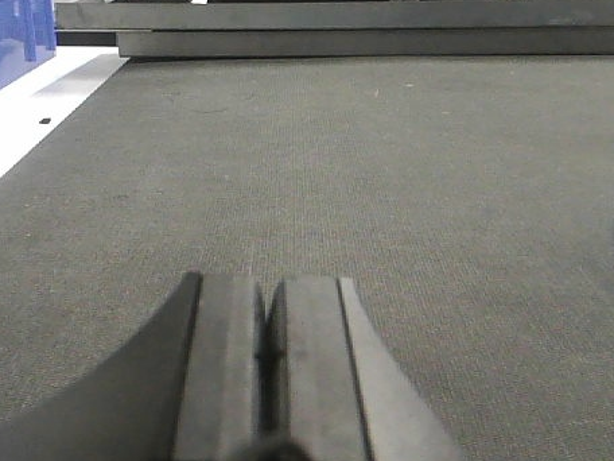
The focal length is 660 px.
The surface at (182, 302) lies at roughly 10.4 cm from the camera.
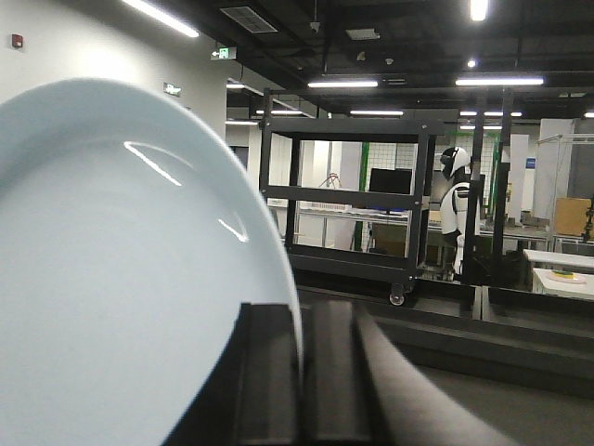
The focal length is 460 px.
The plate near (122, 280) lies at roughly 16.0 cm from the camera.
